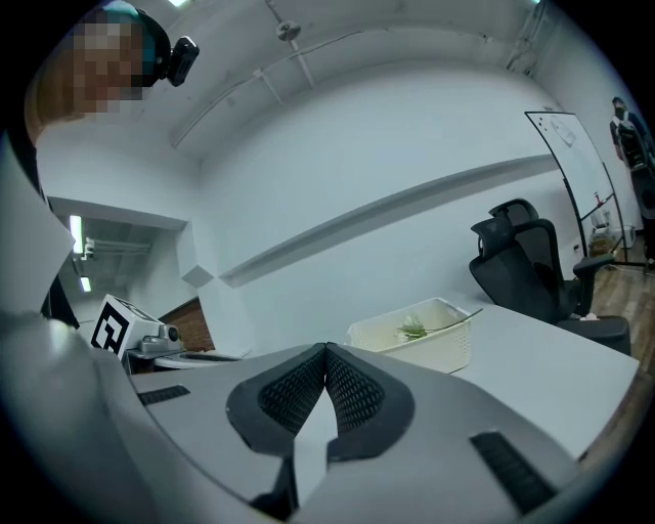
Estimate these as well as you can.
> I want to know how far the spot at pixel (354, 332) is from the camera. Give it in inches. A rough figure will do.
22 in
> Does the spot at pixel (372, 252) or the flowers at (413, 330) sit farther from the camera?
the spot at pixel (372, 252)
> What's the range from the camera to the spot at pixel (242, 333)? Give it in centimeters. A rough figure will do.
133 cm
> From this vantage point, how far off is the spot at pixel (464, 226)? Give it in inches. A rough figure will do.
37 in
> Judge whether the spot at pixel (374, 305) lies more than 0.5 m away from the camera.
yes
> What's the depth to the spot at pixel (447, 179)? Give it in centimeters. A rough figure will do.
89 cm
